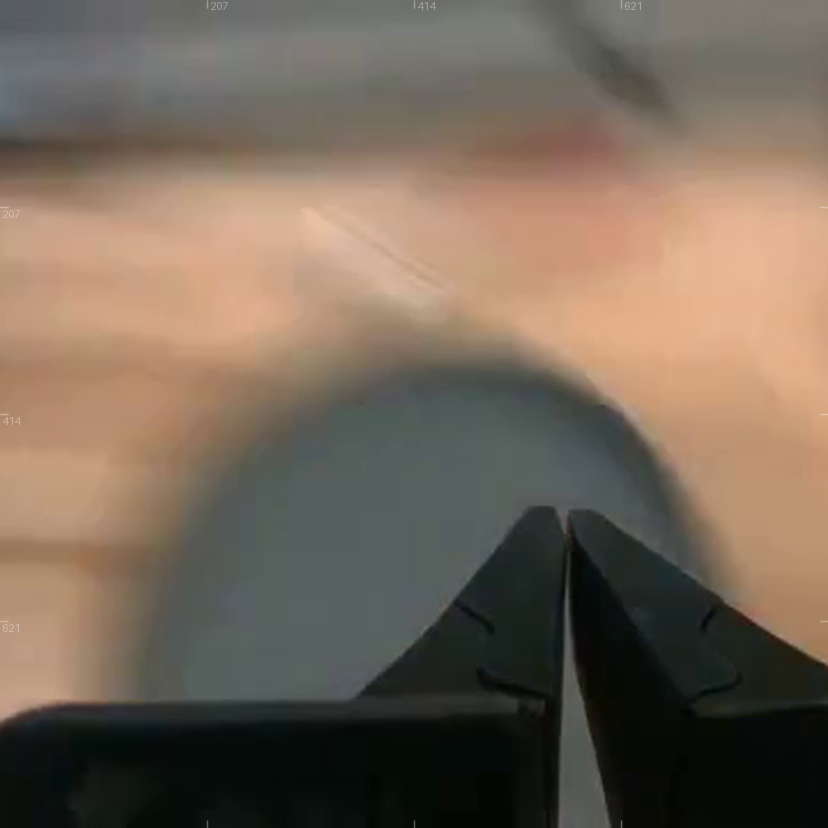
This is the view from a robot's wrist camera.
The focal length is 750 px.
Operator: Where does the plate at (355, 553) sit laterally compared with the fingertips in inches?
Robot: Left by 3.2 inches.
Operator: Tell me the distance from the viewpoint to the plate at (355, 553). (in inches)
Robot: 13.4 inches.
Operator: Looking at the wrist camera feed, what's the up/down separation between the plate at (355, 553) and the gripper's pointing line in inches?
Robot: Down by 4.8 inches.
